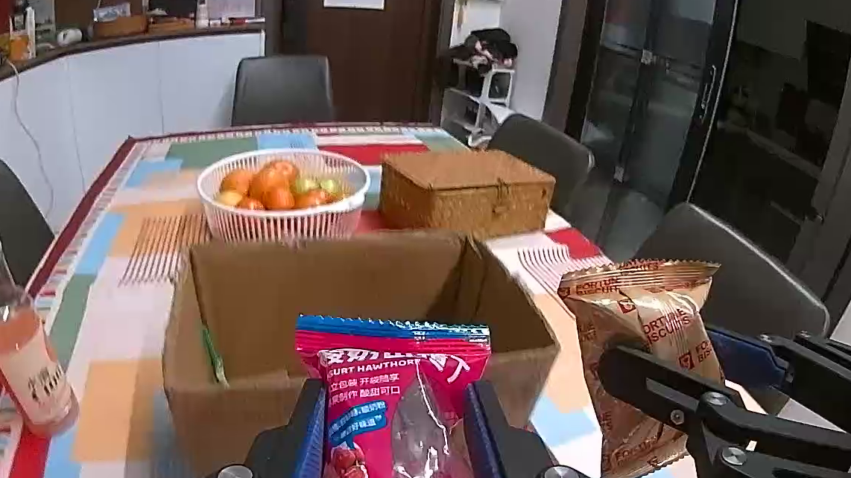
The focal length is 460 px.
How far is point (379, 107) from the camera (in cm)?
252.1
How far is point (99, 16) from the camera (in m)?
1.50
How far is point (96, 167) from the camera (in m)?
1.72
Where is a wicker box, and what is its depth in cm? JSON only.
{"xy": [470, 191], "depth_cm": 63.5}
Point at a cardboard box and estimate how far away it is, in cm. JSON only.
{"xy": [251, 292], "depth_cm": 35.2}
